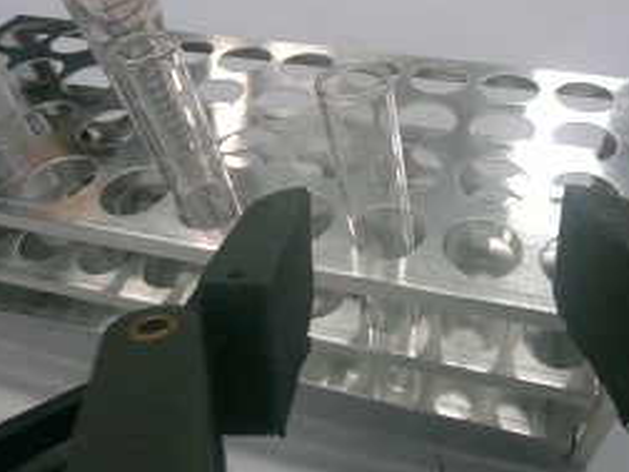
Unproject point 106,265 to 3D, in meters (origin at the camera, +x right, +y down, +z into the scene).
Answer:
(-0.063, 0.009, 0.177)

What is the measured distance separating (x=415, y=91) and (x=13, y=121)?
12.7 cm

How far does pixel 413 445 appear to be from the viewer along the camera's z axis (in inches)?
6.58

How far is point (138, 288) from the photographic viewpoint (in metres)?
0.17

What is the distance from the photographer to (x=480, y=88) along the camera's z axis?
16.8cm

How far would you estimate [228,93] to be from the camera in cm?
18.6

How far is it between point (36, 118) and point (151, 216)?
6.7cm

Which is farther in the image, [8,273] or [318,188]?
[8,273]

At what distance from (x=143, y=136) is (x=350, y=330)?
7.4cm

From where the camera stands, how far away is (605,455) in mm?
155

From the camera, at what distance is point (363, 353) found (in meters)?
0.15

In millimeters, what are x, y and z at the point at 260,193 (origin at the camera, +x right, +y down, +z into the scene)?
(-13, -11, 145)

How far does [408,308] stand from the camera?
0.453 feet

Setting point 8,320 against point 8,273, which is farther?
point 8,320

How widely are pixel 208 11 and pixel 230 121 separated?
0.27 metres

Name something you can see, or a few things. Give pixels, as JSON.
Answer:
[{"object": "uncapped glass tube", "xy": [368, 153]}]

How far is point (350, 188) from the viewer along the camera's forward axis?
0.12 meters

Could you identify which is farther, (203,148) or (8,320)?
(8,320)
